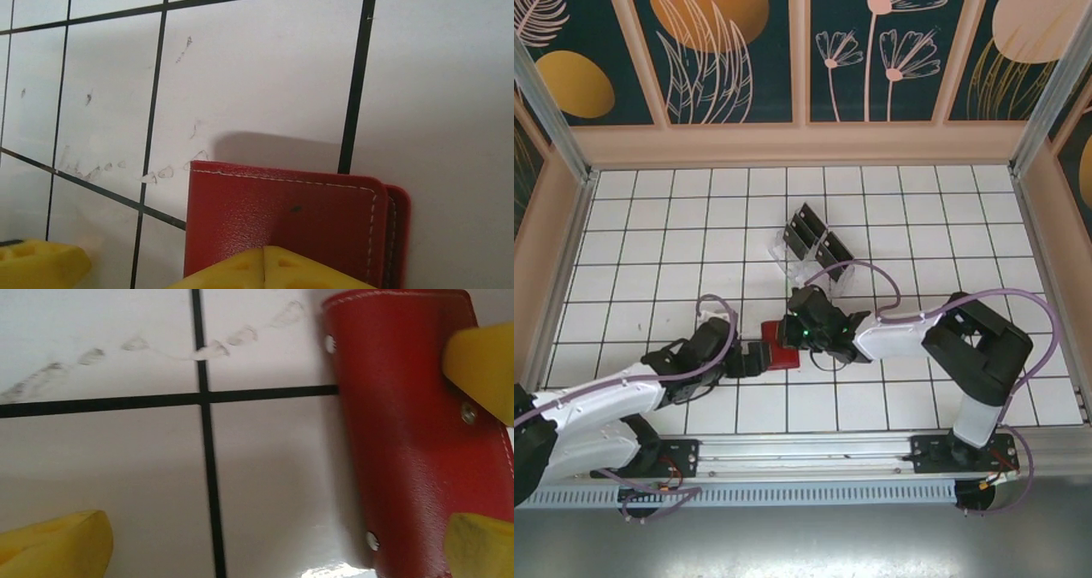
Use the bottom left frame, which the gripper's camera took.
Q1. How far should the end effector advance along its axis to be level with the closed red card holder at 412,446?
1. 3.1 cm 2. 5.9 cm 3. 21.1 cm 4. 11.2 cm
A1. 1.

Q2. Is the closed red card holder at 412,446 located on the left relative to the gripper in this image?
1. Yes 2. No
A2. 2.

